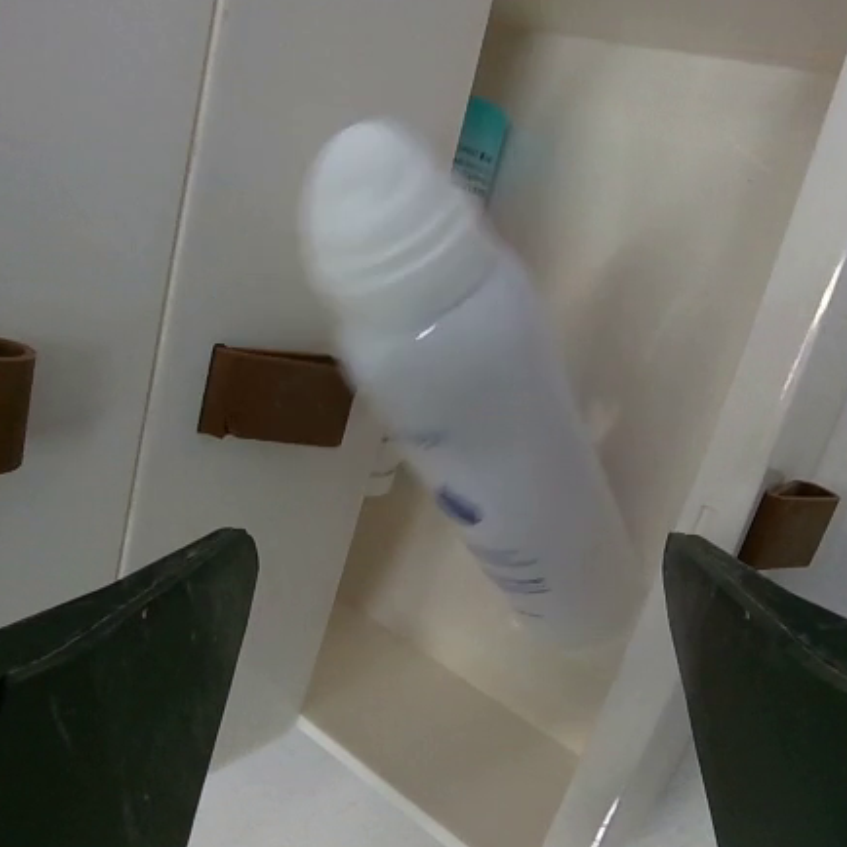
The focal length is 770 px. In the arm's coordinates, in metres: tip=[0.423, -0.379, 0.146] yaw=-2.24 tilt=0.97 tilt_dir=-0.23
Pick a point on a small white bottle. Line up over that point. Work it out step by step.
Small white bottle: pixel (500, 434)
Where the gripper would land: (543, 528)
Offset right in the image ≈ -0.003 m
Offset up in the image ≈ 0.022 m
Image right, in the arm's axes = (cos(yaw), sin(yaw)) = (cos(-2.24), sin(-2.24)) = (-0.620, -0.784)
Image up, in the arm's axes = (-sin(yaw), cos(yaw)) = (0.784, -0.620)
Move = offset right × image right + offset up × image up = -0.003 × (-0.620, -0.784) + 0.022 × (0.784, -0.620) = (0.019, -0.011) m
Goal = tip + move = (0.423, -0.379) + (0.019, -0.011) = (0.442, -0.390) m
Distance to move = √(0.019² + (-0.011)²) = 0.022 m
Lined up before the move (within 0.02 m)? 0.022 ≥ 0.02, so no
